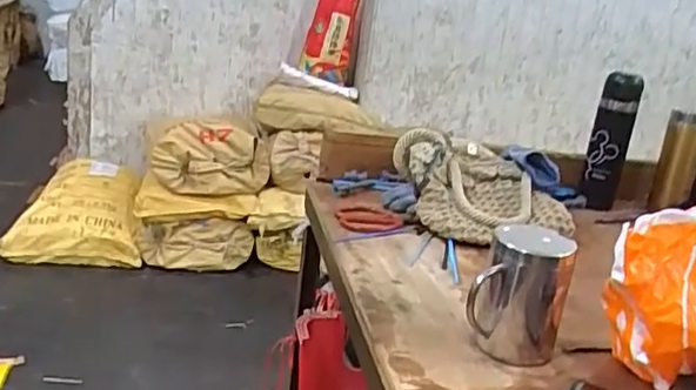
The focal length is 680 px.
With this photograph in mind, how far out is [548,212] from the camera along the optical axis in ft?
3.15

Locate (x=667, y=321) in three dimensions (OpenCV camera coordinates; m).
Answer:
(0.271, 0.107, 0.578)

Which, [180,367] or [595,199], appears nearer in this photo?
[595,199]

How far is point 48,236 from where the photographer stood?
2157 mm

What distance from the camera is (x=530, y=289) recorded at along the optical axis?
0.65 m

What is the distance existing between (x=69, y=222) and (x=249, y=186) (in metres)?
0.58

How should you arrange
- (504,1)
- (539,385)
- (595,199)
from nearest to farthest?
(539,385) < (595,199) < (504,1)

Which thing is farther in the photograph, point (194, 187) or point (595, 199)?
point (194, 187)

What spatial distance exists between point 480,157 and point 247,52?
78.67 inches

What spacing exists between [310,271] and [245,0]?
191.8cm

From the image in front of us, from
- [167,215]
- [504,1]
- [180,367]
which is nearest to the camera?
[180,367]

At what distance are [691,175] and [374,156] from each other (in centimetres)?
54.5

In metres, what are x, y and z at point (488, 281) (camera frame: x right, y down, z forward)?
(0.135, 0.083, 0.655)

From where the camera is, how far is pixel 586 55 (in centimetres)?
257.0

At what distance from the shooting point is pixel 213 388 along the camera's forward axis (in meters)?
1.67

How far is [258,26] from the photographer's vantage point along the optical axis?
2.67m

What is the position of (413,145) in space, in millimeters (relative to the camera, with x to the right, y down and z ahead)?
(96, -73, 1000)

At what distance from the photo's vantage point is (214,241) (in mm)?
2264

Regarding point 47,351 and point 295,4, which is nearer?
point 47,351

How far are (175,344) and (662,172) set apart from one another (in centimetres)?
127.8

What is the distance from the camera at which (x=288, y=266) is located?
2.29 m

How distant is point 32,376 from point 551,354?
4.738 ft

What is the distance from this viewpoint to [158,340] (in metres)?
1.85
